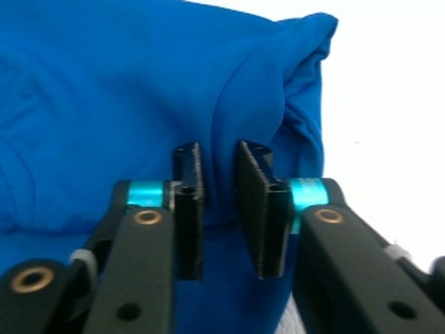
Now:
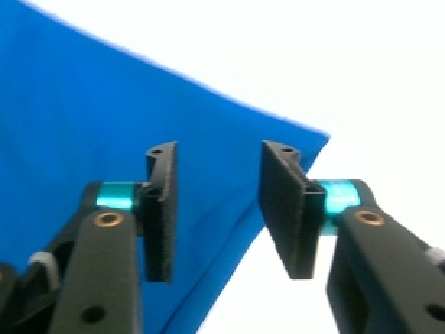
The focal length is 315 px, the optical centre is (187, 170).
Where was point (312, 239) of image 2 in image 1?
on the gripper
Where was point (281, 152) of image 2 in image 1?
on the gripper
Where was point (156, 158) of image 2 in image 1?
on the gripper
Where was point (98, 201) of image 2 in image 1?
on the gripper
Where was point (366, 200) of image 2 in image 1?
on the gripper
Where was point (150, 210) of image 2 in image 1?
on the gripper
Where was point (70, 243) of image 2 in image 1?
on the gripper
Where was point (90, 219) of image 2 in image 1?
on the gripper
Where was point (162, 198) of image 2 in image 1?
on the gripper
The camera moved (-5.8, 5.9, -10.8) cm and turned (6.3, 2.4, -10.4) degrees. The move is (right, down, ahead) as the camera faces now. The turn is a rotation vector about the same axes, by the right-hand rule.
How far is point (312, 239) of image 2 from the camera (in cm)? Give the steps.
Match in image 1: it moves with the camera, so can't triangulate
Depth ≈ 8.3 cm
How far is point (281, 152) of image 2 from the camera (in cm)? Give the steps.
Match in image 1: it moves with the camera, so can't triangulate
Depth ≈ 10.0 cm
